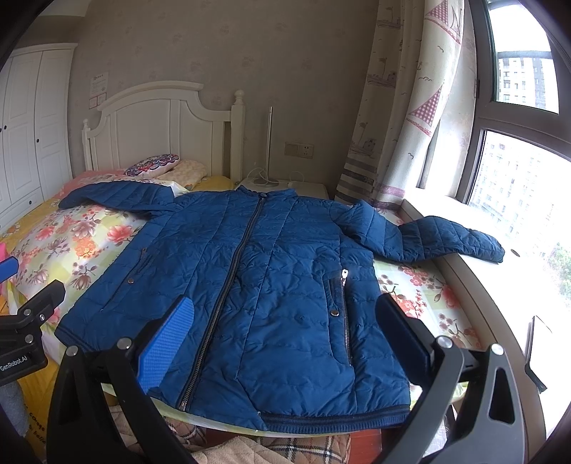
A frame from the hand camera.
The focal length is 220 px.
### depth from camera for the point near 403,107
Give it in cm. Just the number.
51.3

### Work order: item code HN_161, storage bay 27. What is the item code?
HN_161

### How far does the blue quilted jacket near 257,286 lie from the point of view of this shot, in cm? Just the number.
33.1

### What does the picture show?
A robot gripper's view of a bedroom, with a garment spread out on a bed beside a window.

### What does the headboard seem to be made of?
Wood

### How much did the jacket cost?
Can't tell from the photo.

